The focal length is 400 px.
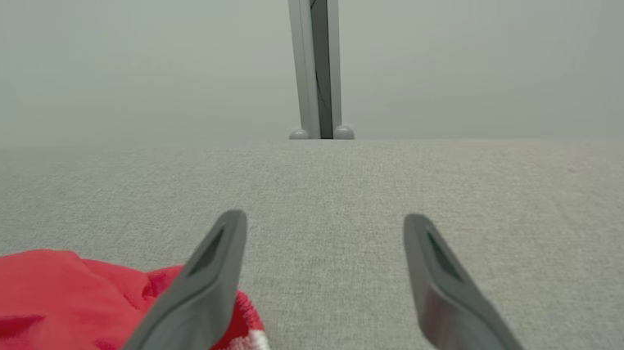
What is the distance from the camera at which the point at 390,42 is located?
679 mm

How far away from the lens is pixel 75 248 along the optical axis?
0.27 metres

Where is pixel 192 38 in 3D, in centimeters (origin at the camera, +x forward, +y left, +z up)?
(70.5, 20.1, 23.2)

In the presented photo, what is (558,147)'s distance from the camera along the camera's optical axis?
37.1 cm

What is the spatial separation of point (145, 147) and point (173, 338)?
0.42 meters

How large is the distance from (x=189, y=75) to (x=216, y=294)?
711mm

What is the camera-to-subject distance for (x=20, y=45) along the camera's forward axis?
74.1 cm

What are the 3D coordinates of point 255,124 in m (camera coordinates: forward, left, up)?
(0.764, 0.104, 0.094)

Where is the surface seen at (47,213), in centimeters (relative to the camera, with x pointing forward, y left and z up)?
(32.1, 21.0, -3.1)

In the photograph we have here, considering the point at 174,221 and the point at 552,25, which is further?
the point at 552,25

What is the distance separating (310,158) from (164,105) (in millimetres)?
488

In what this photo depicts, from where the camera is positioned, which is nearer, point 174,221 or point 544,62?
point 174,221

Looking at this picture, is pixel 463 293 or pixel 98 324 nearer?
pixel 463 293

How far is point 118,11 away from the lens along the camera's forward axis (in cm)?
69.8

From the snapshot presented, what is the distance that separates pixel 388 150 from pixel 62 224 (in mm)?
282

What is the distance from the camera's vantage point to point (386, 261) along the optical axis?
236 mm

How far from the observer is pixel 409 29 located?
0.67 meters

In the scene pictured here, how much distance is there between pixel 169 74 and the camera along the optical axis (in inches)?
29.03

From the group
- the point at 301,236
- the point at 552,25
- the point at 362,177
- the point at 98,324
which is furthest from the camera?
the point at 552,25

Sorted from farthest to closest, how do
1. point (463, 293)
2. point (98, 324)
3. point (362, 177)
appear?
point (362, 177), point (98, 324), point (463, 293)

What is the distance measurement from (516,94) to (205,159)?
0.55 metres

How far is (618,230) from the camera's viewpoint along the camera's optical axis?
0.25 m

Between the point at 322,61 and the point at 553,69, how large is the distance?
38.7 centimetres
